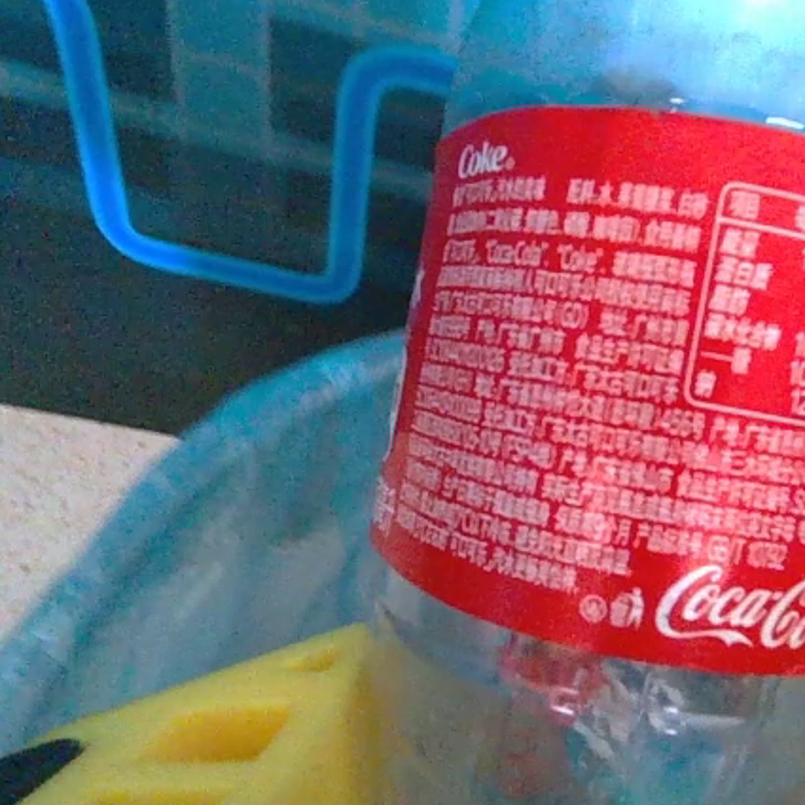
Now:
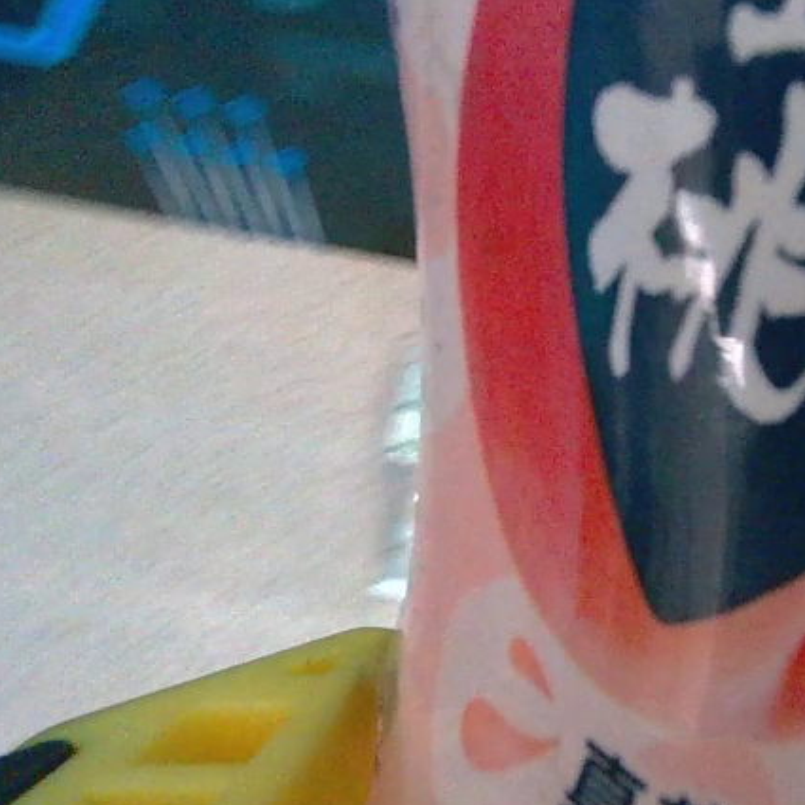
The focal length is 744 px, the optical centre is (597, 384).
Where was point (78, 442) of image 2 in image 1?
out of view
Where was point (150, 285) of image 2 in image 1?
out of view
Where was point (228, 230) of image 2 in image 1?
out of view
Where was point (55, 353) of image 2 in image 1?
out of view
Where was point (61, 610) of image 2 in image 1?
out of view
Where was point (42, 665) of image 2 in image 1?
out of view
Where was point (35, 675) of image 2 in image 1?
out of view
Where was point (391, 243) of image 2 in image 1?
[62, 395]
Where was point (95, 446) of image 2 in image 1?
out of view
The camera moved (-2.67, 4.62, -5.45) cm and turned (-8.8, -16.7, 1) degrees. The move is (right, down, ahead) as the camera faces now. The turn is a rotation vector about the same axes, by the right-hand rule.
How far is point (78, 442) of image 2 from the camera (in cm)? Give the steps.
Same point in image 1: out of view, so can't triangulate
Depth by eye ≈ 49.5 cm
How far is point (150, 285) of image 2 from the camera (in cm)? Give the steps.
Same point in image 1: out of view, so can't triangulate
Depth by eye ≈ 57.2 cm
